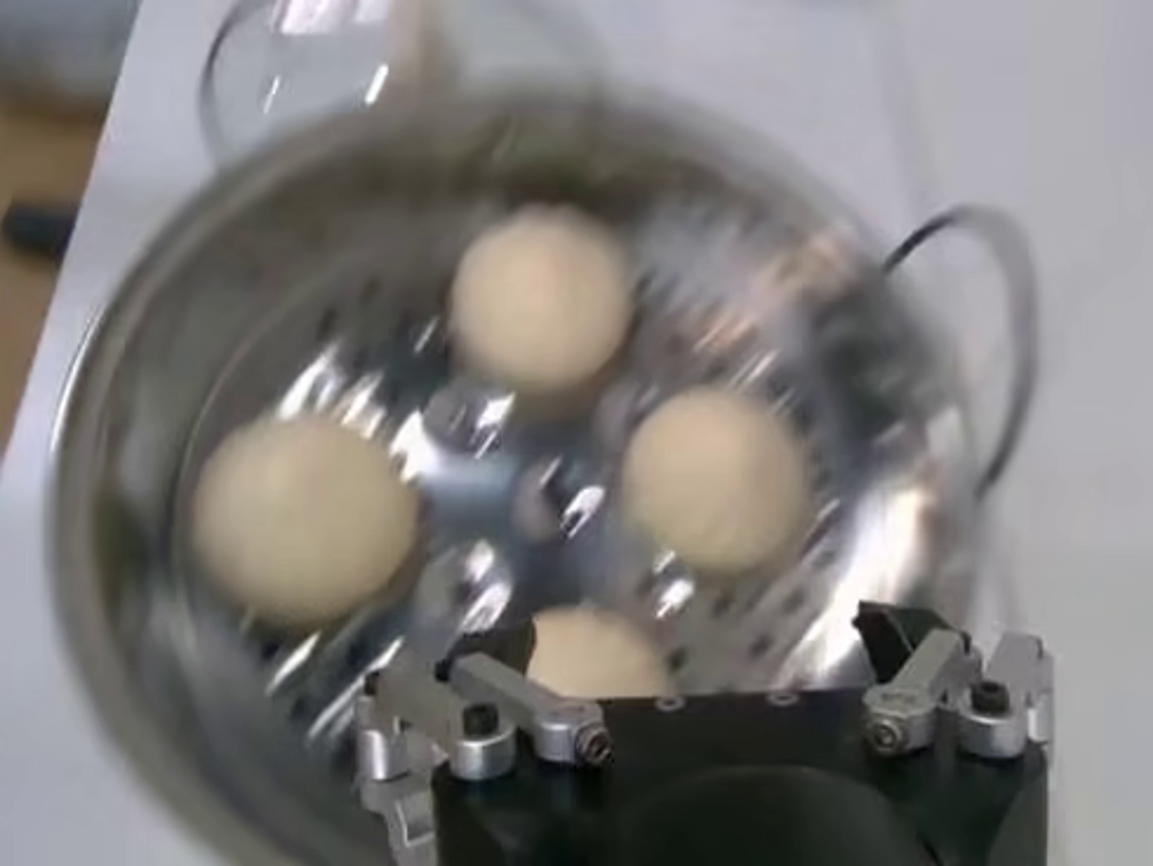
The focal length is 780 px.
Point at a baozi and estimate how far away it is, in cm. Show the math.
Position in the image: (540, 295)
Opposite edges: (459, 264), (624, 332)
Size in the image = √((624 - 459)² + (332 - 264)²) = 178 px
Physical size ≈ 7.1 cm
Distance = focal length × physical size / size in the image = 780 × 7.1 / 178 = 31.1 cm
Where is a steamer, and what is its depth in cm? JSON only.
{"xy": [135, 401], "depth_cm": 25.7}
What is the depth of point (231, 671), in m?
0.266
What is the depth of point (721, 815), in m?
0.128
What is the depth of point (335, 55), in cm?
56.6
